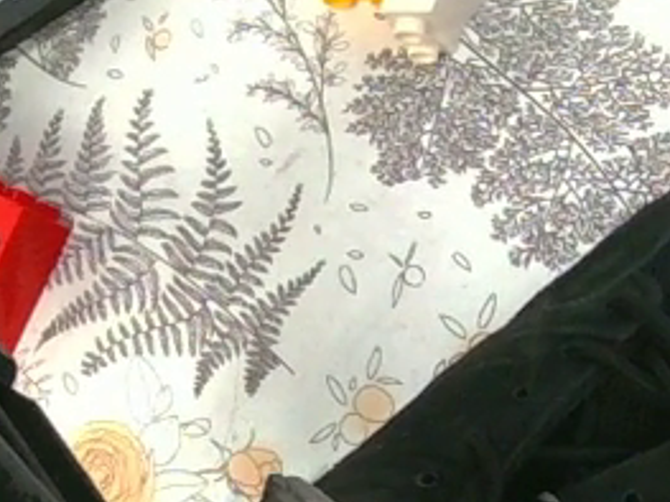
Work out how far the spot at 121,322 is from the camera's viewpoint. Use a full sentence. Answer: Along the camera's viewing axis, the spot at 121,322 is 38.3 cm out.
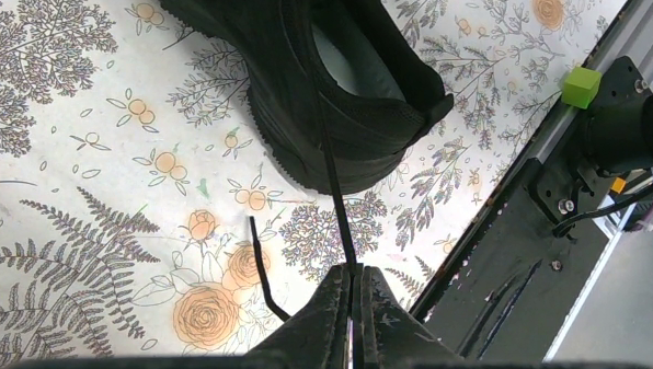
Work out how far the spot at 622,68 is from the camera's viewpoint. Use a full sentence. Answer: Along the camera's viewing axis, the spot at 622,68 is 45.8 cm out.
